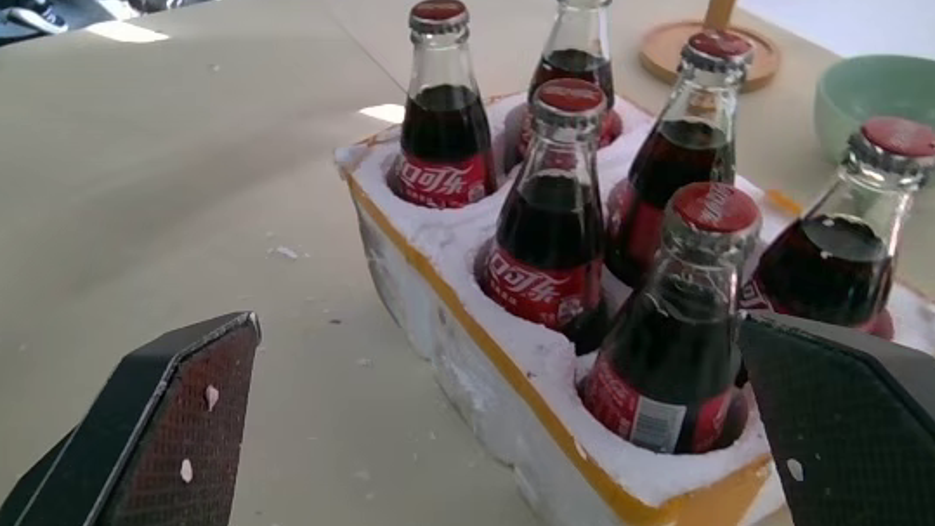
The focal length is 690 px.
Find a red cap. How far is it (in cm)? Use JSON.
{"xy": [710, 205], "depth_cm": 21.3}
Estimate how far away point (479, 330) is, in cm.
29.1
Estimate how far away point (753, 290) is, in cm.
28.0
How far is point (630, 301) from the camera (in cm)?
24.1
